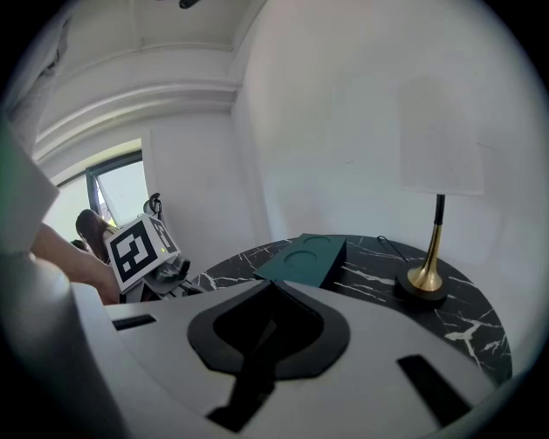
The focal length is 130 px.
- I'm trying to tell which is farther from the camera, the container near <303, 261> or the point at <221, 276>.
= point at <221, 276>
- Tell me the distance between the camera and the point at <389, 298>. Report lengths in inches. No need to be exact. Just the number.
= 8
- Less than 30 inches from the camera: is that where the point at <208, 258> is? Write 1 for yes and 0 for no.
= 0
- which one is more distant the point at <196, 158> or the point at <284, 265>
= point at <196, 158>
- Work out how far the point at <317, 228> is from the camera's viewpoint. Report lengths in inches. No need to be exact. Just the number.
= 27
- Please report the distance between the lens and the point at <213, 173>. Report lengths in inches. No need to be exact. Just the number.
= 53
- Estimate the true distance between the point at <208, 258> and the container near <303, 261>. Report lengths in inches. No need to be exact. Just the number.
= 58
